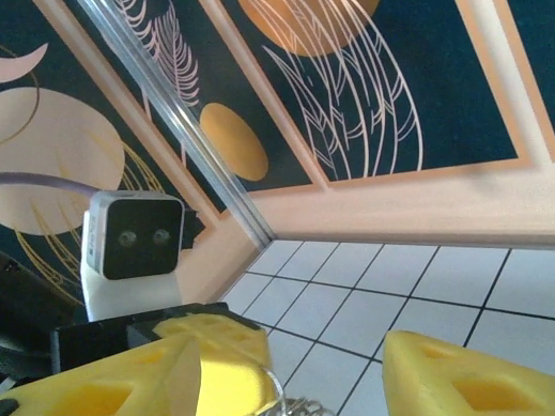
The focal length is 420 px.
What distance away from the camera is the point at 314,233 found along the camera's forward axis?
84.5 centimetres

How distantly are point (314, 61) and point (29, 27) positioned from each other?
51.0cm

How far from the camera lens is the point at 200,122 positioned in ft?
2.783

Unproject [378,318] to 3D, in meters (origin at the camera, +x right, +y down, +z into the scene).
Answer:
(0.133, 0.145, 0.559)

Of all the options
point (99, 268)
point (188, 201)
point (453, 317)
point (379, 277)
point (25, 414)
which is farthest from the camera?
point (188, 201)

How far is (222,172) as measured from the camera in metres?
0.899

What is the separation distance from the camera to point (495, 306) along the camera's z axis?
1.539 ft

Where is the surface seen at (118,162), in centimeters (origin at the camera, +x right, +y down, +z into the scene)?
(-30.0, -8.7, 79.6)

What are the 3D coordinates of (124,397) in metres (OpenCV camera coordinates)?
(-0.025, 0.031, 0.070)

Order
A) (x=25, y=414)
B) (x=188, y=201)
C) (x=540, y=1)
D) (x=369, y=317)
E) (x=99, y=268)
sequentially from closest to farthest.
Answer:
(x=25, y=414), (x=99, y=268), (x=540, y=1), (x=369, y=317), (x=188, y=201)

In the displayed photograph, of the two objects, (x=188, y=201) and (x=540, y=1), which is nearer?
(x=540, y=1)

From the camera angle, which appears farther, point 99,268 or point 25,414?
point 99,268

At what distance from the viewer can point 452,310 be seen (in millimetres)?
498

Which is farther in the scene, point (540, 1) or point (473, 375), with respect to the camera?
point (540, 1)

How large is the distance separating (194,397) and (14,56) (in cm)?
79.9

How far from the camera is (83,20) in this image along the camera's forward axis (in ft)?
2.508

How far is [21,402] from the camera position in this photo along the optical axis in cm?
6.4

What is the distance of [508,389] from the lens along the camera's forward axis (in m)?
0.069

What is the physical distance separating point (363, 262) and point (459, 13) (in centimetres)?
38.9

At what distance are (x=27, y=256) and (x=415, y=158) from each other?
0.635 meters

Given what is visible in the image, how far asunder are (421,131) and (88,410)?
522 millimetres

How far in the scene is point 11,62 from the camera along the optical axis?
697 mm

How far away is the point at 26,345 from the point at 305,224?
646mm
